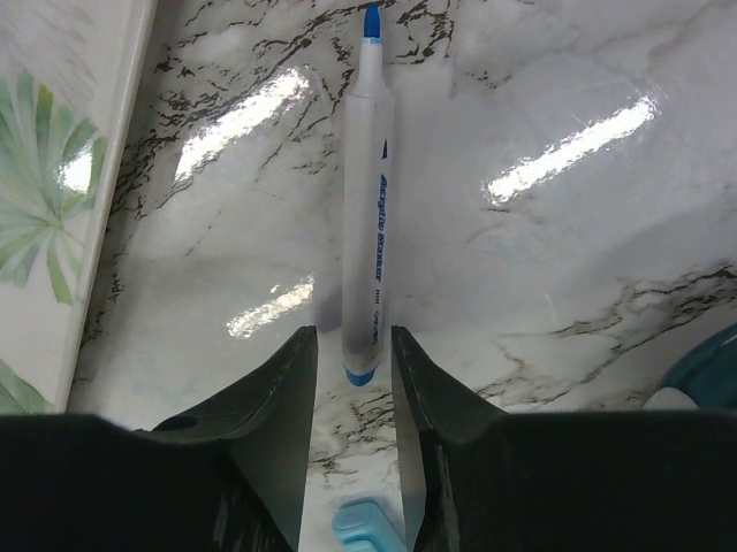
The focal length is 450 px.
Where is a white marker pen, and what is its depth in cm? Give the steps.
Location: (370, 102)
Edges: (344, 194), (386, 195)
Size in pixels = sqrt((386 - 344)^2 + (195 - 194)^2) = 42 px
Physical size: about 1.2 cm
Depth = focal length * physical size / size in pixels = 450 * 1.2 / 42 = 12.9 cm
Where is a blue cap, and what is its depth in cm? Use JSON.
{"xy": [372, 23], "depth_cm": 11.1}
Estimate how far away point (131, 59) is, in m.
0.116
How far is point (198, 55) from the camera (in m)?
0.119
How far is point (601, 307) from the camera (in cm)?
14.5
